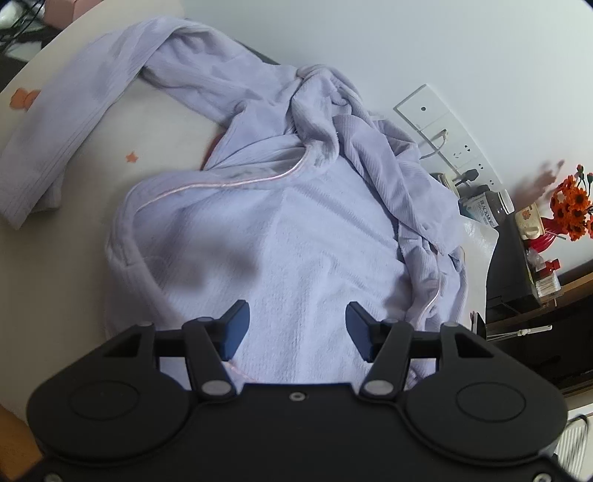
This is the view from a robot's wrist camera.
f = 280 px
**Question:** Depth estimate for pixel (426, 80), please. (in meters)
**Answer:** approx. 0.415m

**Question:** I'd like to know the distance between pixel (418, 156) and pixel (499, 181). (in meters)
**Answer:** approx. 0.375m

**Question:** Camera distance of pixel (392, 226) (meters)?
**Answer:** approx. 0.391m

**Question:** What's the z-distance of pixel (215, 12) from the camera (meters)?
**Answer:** approx. 0.317m

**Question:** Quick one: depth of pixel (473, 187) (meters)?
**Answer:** approx. 0.647m

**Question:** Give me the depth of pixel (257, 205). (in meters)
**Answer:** approx. 0.263m

